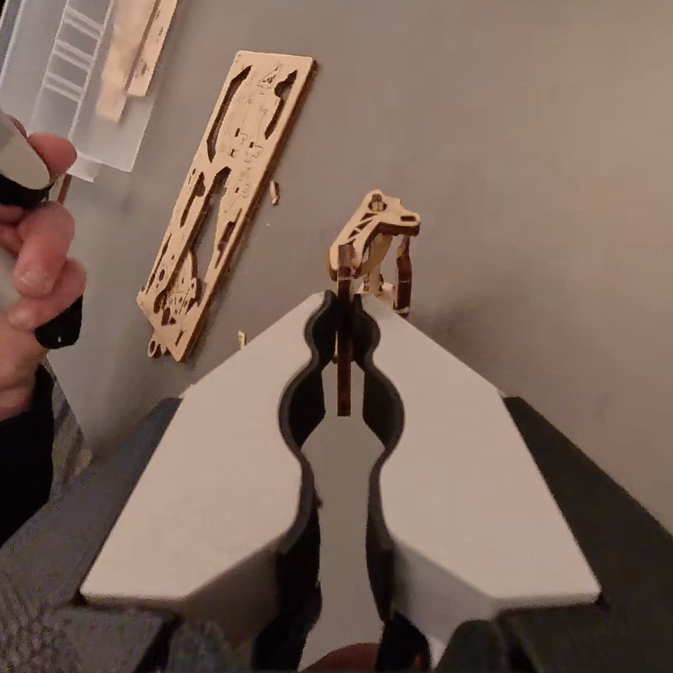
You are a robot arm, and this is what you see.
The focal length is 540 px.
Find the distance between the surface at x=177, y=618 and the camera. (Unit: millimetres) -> 62 millimetres
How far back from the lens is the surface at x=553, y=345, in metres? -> 0.138 metres
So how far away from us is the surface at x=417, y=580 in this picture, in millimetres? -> 70 millimetres
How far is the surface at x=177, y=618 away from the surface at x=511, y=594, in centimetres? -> 3.9 centimetres
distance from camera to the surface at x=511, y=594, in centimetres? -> 6.3 centimetres
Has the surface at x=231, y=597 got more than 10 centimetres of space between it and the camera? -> no
